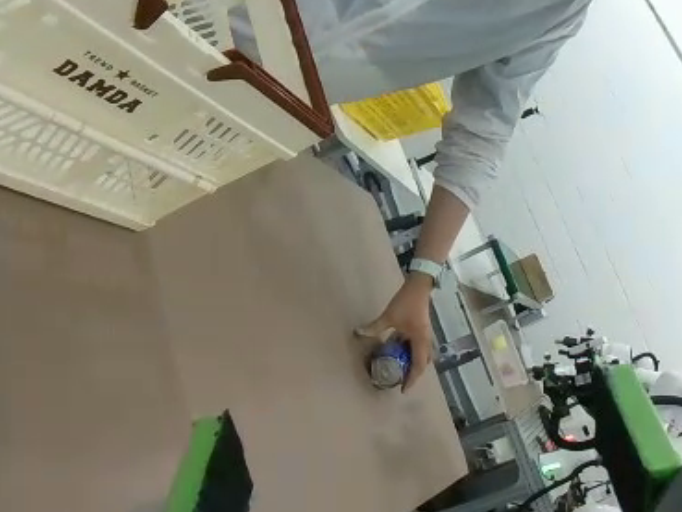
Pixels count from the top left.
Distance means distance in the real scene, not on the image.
> How far would I have to move to get from pixel (252, 379) to pixel (666, 263) in a straight line?
403.0 centimeters
> Pixel (252, 379) further away than pixel (207, 58)?
yep
> Who is nearer to the camera, pixel (320, 189) or pixel (666, 263)?
pixel (320, 189)
> How far does pixel (562, 487) lie from the point of view of this shot?
271.1 centimeters
> Pixel (82, 143) is how far from the camera?
43.3 centimeters
> Is pixel (176, 148) less than 93 centimeters away from where the picture was taken?
yep
